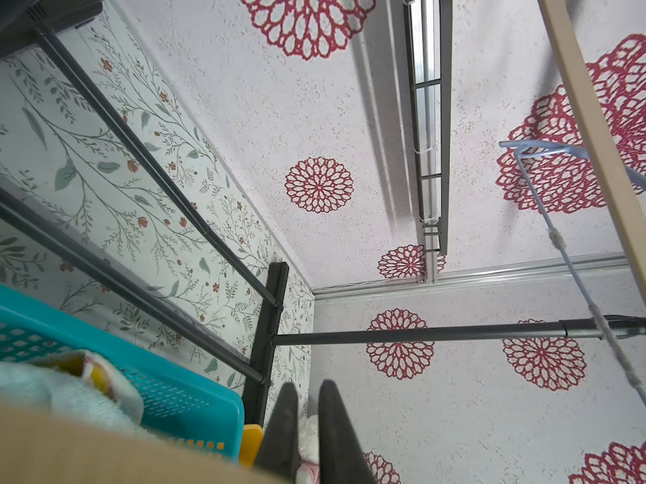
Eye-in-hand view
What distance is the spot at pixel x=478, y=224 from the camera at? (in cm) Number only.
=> 67.6
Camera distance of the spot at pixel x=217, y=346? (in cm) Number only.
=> 43.3
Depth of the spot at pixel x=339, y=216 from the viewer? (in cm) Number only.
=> 71.0
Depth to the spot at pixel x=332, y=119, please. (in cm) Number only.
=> 53.7
